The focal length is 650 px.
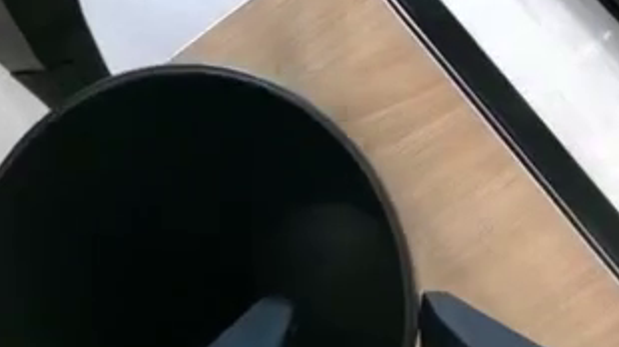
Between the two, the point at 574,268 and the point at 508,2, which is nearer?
the point at 574,268

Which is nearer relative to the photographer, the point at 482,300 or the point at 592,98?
the point at 482,300

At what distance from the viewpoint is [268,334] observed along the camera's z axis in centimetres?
8.4

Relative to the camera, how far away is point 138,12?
41.6cm

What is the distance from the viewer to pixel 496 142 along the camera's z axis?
229 millimetres

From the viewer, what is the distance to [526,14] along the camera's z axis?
395mm

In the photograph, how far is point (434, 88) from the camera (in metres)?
0.235

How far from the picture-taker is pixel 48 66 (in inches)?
6.07

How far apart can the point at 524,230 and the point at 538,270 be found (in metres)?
0.014

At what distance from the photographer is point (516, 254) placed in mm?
222

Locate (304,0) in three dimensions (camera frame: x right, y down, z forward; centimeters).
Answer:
(-0.2, -6.4, 24.7)

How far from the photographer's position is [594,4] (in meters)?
0.391

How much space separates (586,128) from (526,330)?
7.85 inches

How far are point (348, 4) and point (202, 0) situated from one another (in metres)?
0.194

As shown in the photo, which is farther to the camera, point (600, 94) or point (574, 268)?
point (600, 94)

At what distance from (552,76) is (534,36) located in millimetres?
27

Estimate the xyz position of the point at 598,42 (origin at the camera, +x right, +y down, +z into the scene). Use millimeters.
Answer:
(171, -77, 387)

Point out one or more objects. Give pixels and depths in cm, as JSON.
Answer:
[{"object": "pale board", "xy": [426, 150], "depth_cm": 23.2}]
